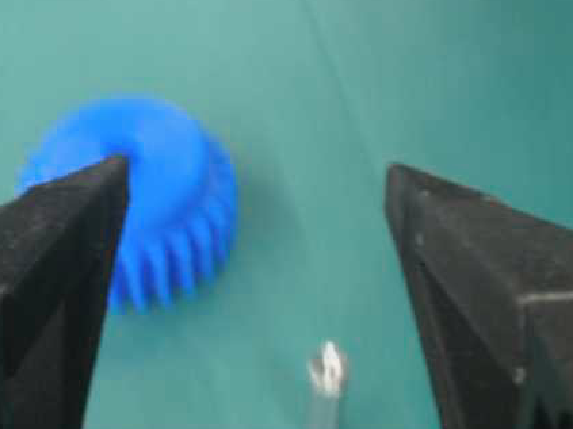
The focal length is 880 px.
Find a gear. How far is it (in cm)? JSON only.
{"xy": [145, 190], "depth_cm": 29.9}
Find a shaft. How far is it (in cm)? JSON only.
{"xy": [327, 372], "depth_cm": 29.4}
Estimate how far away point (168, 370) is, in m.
0.299
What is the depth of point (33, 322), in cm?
10.6
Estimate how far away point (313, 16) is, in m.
0.433
